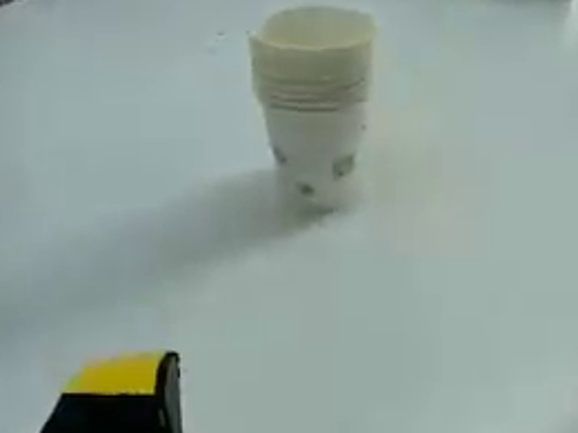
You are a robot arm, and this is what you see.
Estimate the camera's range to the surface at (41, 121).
0.446 m
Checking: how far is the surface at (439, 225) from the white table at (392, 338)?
0.093 m
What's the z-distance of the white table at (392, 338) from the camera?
0.239 m
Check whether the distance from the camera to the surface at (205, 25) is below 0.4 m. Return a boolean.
false
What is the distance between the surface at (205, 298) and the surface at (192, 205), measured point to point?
0.085 m
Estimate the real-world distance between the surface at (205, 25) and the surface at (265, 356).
0.512 m
